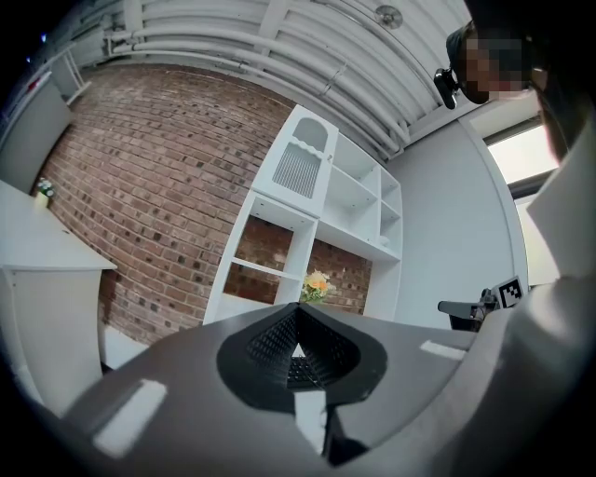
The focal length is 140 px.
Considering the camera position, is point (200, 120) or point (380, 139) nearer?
point (200, 120)

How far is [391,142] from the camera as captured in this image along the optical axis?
119.4 cm

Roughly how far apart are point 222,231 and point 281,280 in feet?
1.354

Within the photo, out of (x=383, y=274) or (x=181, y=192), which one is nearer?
(x=181, y=192)

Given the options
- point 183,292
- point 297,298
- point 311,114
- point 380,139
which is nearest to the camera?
point 297,298

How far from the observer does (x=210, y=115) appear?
2.437ft

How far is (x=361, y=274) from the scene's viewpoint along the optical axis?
1087 millimetres

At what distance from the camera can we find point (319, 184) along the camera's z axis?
605 mm

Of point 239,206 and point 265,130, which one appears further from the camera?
point 265,130

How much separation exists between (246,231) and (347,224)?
690 millimetres

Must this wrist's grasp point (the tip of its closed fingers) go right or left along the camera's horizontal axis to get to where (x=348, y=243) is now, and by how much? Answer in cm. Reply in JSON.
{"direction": "right", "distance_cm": 28.3}

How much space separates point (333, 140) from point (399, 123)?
139.1cm

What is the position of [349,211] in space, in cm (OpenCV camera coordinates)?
(38.3, -17.6, 100.8)

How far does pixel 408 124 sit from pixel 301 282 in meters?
2.167

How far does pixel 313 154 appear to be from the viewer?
0.629 meters

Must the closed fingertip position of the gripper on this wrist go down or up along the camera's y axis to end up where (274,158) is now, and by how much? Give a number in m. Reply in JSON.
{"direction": "up", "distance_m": 0.367}

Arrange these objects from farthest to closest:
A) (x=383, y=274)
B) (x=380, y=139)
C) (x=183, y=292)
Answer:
1. (x=380, y=139)
2. (x=383, y=274)
3. (x=183, y=292)

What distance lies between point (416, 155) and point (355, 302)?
5.685 ft

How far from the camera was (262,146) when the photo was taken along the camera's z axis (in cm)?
87.9

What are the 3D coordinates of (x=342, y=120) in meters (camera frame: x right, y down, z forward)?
(0.462, -1.204, 1.207)

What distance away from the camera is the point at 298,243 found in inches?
25.74

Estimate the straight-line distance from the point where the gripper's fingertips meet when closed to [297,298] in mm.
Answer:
428

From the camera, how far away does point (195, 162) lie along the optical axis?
2.221 feet

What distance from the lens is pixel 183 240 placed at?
60.9cm

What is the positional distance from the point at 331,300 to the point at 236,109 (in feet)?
5.355

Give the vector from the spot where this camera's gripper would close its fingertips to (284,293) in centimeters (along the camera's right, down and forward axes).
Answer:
(-7.0, 20.8, 48.6)

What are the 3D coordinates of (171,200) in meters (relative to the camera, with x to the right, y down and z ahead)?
(-0.690, -0.184, 0.601)
